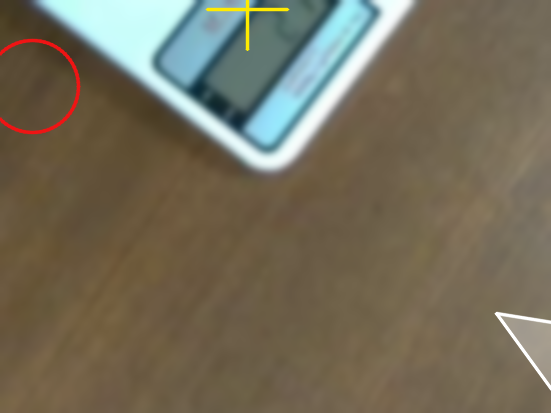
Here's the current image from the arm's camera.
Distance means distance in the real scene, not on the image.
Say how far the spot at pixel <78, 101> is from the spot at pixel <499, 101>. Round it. ~16 centimeters
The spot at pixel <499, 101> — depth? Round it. ~31 centimeters
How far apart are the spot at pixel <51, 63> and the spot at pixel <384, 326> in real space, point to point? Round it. ~16 centimeters
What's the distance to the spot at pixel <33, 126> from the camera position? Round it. ~31 centimeters
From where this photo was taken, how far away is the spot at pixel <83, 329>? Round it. ~31 centimeters
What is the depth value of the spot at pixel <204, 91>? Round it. ~29 centimeters
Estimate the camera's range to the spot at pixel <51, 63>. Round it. ~32 centimeters
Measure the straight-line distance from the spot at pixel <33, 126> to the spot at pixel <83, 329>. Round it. ~8 centimeters
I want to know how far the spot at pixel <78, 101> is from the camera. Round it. ~31 centimeters
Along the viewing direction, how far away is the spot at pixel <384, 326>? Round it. ~30 centimeters
